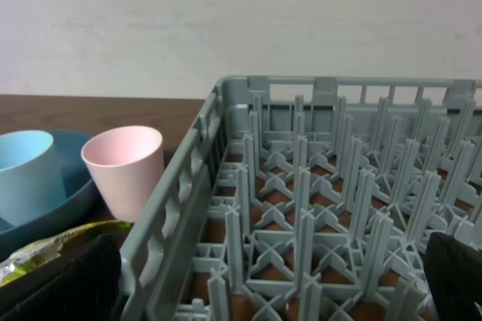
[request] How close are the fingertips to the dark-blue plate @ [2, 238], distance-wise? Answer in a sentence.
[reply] The gap from the gripper tips to the dark-blue plate is around 0.277 meters.
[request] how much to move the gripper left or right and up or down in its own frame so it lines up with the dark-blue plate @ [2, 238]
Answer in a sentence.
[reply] To line the gripper up with the dark-blue plate @ [2, 238] in its own frame, it should move 0.220 meters left and 0.107 meters down.
